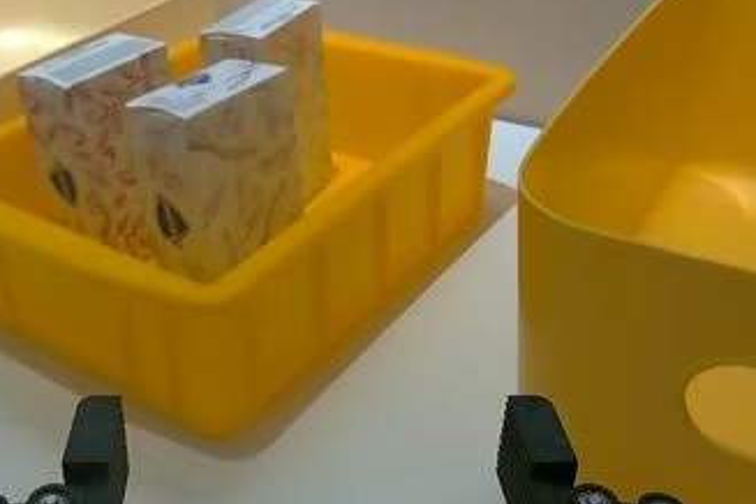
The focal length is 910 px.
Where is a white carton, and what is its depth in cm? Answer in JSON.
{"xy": [213, 142], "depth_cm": 35.1}
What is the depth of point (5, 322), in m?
0.401
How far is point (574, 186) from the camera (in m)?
0.327
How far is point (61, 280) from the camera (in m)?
0.350
